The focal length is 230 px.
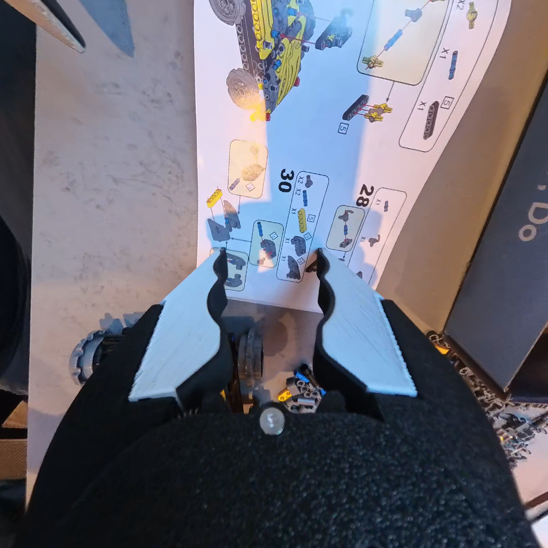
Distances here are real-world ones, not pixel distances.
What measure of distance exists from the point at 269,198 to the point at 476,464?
130 millimetres

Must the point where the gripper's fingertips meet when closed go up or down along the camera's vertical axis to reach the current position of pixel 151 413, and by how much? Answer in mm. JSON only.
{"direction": "down", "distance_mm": 48}

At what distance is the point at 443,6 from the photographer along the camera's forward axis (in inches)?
3.64

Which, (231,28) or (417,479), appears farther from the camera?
(231,28)

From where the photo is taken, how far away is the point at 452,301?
169 millimetres

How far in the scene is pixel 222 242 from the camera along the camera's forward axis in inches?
5.91

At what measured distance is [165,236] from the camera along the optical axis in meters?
0.150

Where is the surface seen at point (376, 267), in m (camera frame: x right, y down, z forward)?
(0.070, -0.005, 0.156)

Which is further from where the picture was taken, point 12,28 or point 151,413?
point 12,28

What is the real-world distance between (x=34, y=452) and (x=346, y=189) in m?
0.410

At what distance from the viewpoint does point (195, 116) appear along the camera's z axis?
0.400 ft

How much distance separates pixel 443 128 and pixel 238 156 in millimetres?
104

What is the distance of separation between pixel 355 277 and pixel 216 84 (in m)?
0.114

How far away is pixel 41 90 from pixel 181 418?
6.81 inches

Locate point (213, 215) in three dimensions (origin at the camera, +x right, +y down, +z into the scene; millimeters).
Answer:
(-37, -36, 142)

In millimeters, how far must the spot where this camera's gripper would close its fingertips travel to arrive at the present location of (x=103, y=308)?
136

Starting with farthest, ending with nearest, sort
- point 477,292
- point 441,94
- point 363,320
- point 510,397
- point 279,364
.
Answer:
point 279,364
point 477,292
point 510,397
point 441,94
point 363,320

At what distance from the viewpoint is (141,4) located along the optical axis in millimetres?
104

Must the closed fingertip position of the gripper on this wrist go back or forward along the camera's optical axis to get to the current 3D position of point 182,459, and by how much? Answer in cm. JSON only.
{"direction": "back", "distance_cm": 10.7}

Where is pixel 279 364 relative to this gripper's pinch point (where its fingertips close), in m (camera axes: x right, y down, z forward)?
(0.005, 0.092, 0.044)

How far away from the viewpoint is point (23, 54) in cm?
14.6

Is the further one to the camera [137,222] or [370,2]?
[137,222]

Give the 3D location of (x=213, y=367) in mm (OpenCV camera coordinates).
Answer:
(-18, 28, 68)

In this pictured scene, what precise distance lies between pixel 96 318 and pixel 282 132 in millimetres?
187

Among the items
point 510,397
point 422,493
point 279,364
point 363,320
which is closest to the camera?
point 422,493

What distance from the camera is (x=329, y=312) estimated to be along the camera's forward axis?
9.3 cm

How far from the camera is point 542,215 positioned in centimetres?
11.1
